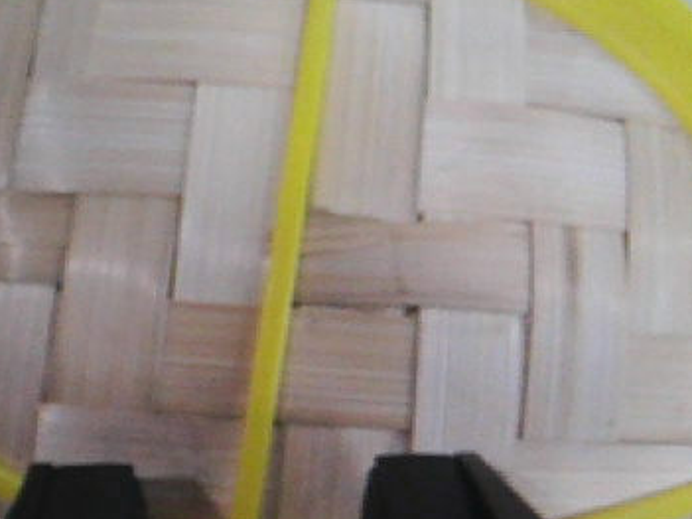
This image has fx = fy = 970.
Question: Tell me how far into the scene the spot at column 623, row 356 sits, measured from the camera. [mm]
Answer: 150 mm, roughly.

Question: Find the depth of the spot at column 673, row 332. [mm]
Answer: 154 mm or so.

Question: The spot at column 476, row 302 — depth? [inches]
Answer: 5.6 in from the camera.

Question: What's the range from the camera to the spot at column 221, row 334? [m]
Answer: It's 0.135 m away.

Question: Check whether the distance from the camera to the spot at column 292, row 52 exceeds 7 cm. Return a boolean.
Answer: True

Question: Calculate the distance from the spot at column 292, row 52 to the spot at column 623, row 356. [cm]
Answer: Just about 6.7 cm.

